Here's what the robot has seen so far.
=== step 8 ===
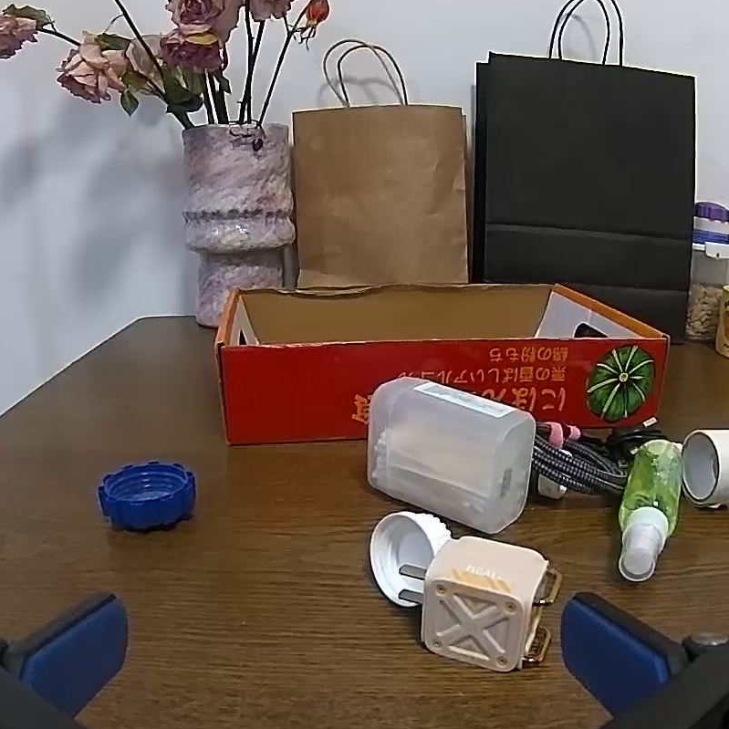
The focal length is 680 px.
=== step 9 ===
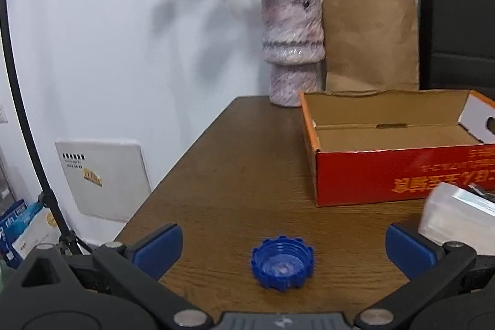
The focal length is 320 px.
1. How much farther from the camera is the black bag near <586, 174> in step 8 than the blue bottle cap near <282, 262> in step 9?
0.439 m.
